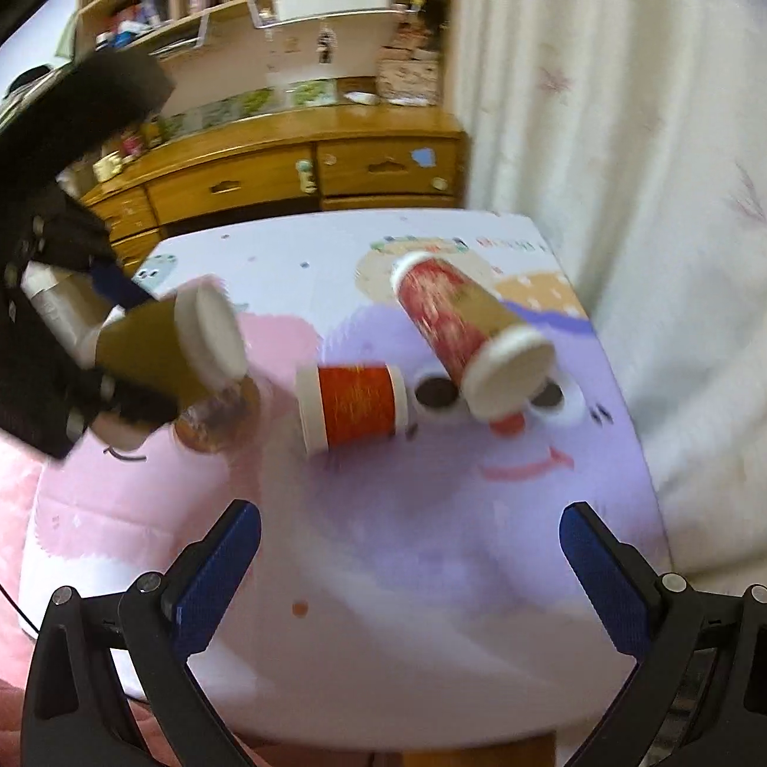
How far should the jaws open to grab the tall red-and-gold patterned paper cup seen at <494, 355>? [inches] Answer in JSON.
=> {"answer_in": 3.0}
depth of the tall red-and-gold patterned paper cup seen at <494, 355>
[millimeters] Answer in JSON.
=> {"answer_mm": 269}
